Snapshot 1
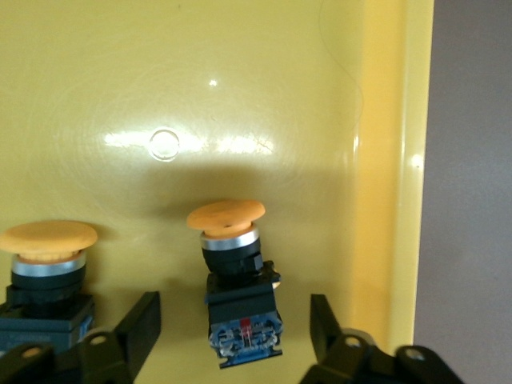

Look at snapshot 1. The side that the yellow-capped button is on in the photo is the left.
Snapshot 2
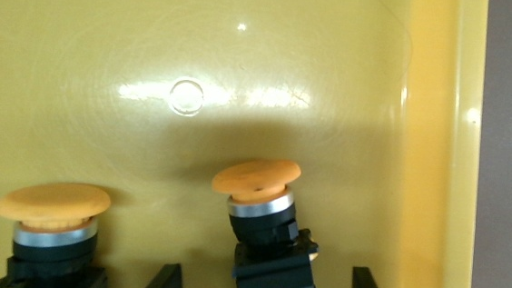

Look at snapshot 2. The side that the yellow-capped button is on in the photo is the left.
